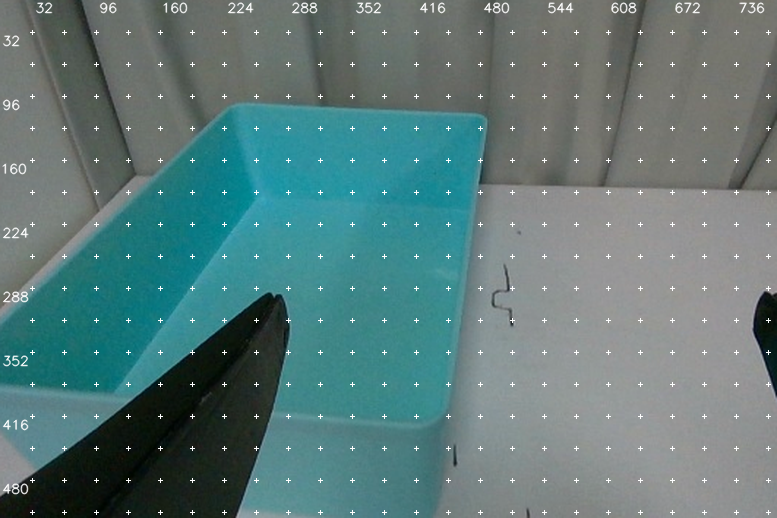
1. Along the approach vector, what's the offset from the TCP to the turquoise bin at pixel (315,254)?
32.6 centimetres
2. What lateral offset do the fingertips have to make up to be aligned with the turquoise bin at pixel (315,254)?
13.4 centimetres to the left
